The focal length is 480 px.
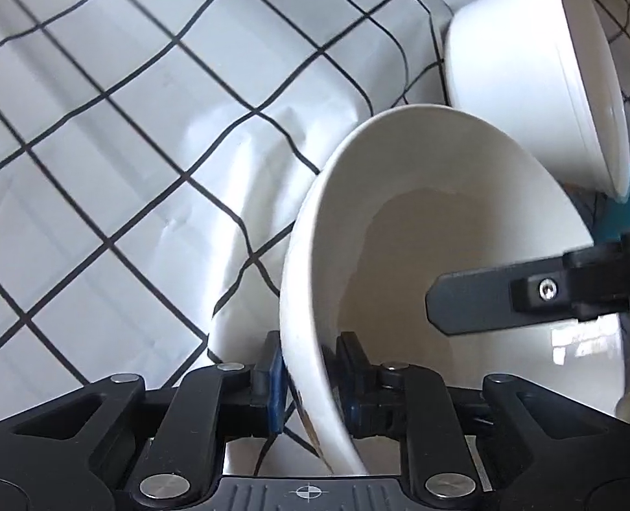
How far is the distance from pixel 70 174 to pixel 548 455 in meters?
0.168

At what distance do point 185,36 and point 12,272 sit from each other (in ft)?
0.392

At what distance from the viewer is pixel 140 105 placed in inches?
7.13

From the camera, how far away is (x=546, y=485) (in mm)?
58

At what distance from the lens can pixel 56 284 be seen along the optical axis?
0.146 m

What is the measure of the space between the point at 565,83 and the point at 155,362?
0.204 meters

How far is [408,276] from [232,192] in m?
0.073

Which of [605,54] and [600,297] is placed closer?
[600,297]

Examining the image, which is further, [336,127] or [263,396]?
[336,127]

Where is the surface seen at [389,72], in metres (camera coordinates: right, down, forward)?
(0.035, -0.085, 0.214)

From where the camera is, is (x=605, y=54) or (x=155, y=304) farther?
(x=605, y=54)

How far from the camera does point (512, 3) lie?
0.691 ft

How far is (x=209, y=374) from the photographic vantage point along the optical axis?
0.322 feet

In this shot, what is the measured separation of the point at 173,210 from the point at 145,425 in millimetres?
102

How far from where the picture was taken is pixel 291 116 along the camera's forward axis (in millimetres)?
192

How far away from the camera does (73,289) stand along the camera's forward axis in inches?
5.88

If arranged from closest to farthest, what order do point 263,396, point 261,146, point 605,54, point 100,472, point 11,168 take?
point 100,472 → point 263,396 → point 11,168 → point 261,146 → point 605,54

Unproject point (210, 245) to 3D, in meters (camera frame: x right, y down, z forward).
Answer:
(-0.038, -0.003, 0.173)

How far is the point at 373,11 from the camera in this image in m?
0.215

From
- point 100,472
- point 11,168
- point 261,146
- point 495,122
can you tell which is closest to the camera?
point 100,472

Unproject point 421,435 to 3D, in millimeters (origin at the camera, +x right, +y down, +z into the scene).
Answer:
(18, 30, 76)

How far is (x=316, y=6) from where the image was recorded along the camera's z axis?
20.0 cm

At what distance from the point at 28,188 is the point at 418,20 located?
201 millimetres
